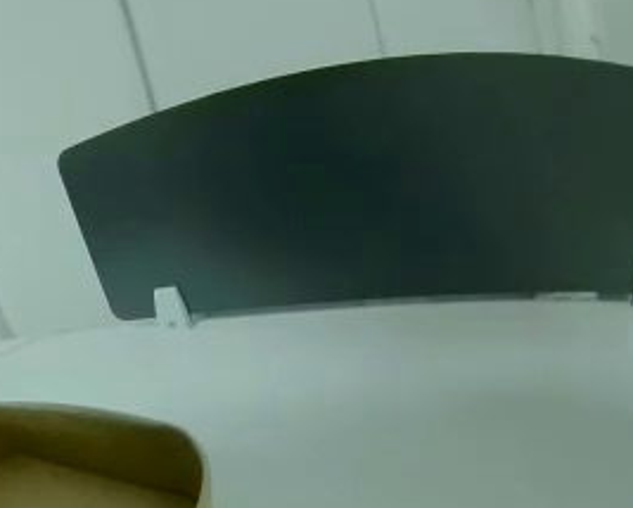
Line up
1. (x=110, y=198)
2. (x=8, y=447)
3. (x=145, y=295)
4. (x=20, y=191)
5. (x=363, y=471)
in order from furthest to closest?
(x=20, y=191), (x=145, y=295), (x=110, y=198), (x=363, y=471), (x=8, y=447)

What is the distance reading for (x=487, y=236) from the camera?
1.313ft

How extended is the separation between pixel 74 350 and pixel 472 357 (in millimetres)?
477

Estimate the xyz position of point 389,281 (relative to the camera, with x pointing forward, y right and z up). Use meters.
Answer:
(0.418, 0.080, -0.028)

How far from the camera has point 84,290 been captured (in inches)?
21.10

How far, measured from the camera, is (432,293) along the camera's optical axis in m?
0.421

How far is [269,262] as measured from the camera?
412 mm

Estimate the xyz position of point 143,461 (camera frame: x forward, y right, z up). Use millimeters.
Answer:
(121, -69, -86)

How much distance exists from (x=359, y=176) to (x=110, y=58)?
0.376 metres

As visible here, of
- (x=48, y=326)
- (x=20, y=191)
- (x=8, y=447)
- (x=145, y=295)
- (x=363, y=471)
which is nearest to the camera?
(x=8, y=447)

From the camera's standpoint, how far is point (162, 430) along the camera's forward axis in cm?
12.1

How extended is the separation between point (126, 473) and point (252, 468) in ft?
0.369

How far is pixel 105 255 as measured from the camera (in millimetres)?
407

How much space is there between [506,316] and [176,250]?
37.4 cm

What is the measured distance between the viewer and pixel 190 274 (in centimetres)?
41.6

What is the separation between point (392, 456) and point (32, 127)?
64.5 centimetres

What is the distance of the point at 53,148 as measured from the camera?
1.556 ft

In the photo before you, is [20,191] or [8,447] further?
[20,191]

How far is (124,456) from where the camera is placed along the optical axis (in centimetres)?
12.1

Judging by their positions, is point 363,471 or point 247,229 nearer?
point 363,471

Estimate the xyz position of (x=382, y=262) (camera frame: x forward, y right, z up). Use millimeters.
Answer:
(411, 71, -8)

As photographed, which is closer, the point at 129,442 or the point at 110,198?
the point at 129,442

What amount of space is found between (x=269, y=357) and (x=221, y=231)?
5.90 inches
